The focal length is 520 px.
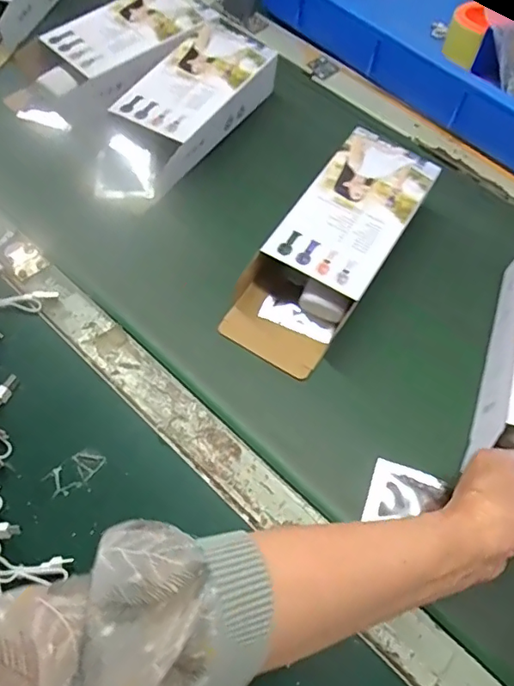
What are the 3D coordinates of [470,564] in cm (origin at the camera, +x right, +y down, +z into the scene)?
(12.3, 12.7, 29.8)

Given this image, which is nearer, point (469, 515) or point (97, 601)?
point (97, 601)

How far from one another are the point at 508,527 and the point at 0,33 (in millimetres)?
724

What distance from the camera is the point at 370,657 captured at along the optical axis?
1.163 ft

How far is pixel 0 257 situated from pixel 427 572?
433 millimetres

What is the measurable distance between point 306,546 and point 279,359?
8.42 inches

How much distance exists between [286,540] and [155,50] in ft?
1.797

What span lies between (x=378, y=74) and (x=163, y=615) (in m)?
0.647

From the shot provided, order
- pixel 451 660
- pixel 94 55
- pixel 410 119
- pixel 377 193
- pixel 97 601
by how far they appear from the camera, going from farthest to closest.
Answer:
pixel 410 119
pixel 94 55
pixel 377 193
pixel 451 660
pixel 97 601

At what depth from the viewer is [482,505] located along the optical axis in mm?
314

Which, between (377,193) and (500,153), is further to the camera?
(500,153)

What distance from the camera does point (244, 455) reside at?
41.9 cm

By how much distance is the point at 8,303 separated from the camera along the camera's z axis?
1.496 feet

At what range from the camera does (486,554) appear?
299mm

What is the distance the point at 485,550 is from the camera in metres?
0.298

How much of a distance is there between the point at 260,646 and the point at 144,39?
61.0 centimetres

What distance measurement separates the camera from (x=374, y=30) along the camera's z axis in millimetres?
614

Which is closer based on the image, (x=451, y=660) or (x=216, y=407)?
(x=451, y=660)

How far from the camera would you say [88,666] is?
0.199 metres

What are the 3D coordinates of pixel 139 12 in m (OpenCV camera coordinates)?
(-0.137, -0.385, 0.605)

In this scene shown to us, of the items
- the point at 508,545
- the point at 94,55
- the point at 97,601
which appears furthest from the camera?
the point at 94,55

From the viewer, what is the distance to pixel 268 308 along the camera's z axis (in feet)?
1.597

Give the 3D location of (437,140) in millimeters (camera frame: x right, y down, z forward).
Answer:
(212, -238, 611)
